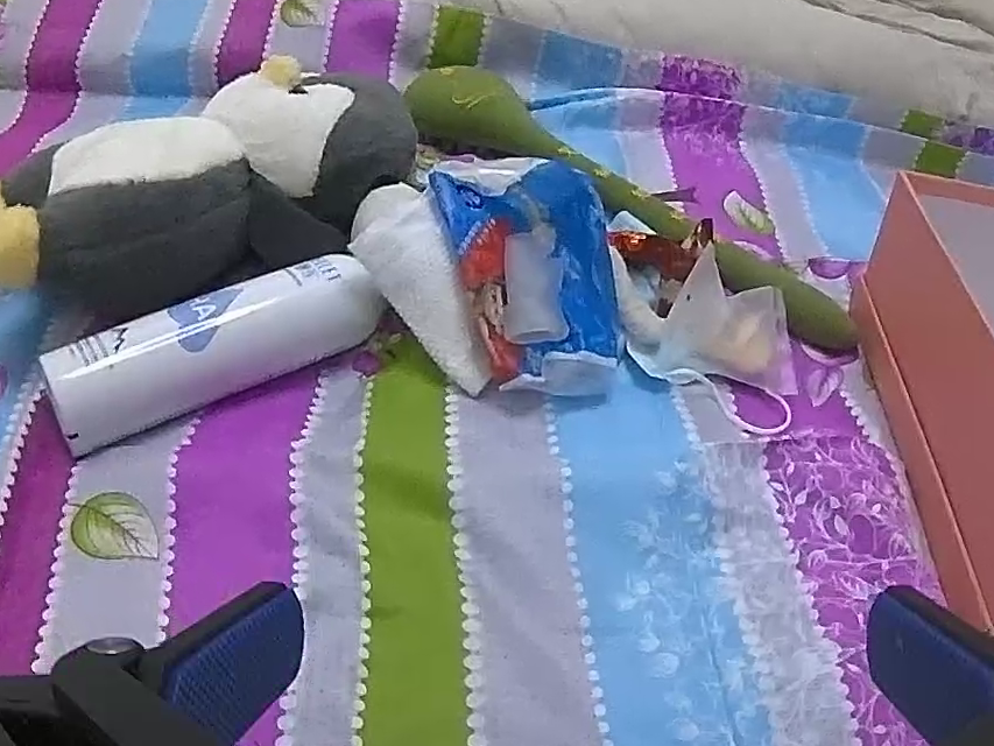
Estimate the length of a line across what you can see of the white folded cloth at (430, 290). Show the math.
Physical span ≈ 4.2 cm
Endpoints: (392, 309), (457, 277)
Span in pixels = sqrt((457 - 392)^2 + (309 - 277)^2) = 72 px
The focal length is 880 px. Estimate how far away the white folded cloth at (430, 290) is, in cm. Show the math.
Depth = focal length * physical span / span in pixels = 880 * 4.2 / 72 = 51.3 cm
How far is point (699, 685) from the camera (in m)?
0.374
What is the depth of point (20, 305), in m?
0.500
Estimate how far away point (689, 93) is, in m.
0.760
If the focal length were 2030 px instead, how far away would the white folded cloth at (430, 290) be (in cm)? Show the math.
Depth = focal length * physical span / span in pixels = 2030 * 4.2 / 72 = 118.4 cm
